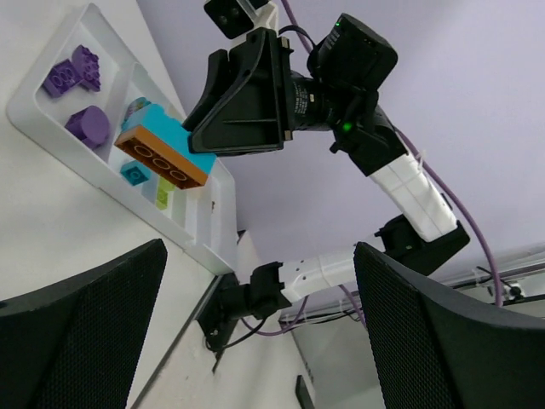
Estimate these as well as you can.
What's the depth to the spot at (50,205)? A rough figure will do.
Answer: 38 centimeters
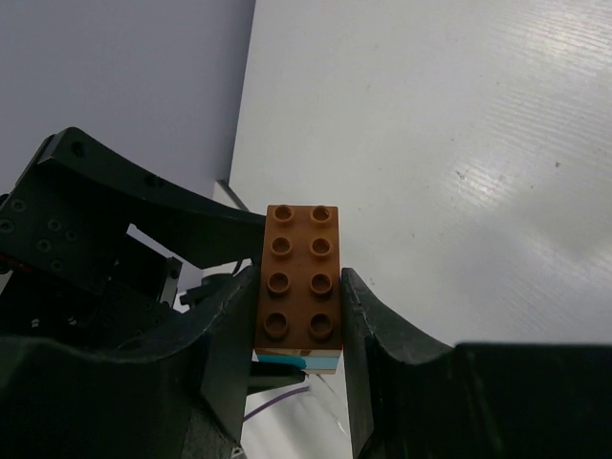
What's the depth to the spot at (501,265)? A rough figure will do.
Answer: 30 centimeters
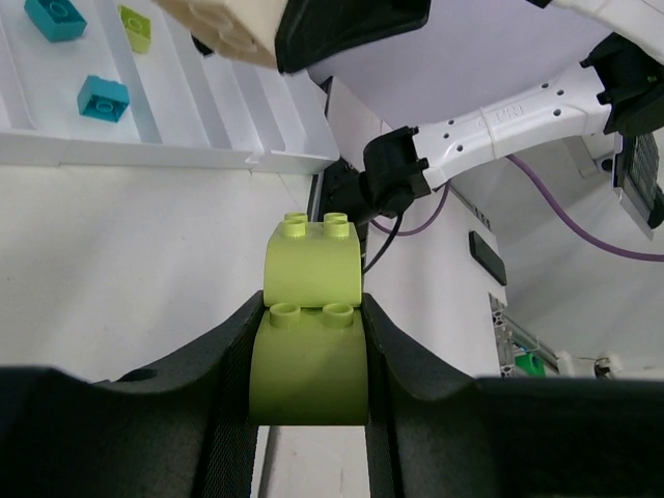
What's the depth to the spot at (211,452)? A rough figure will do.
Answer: 7 centimeters
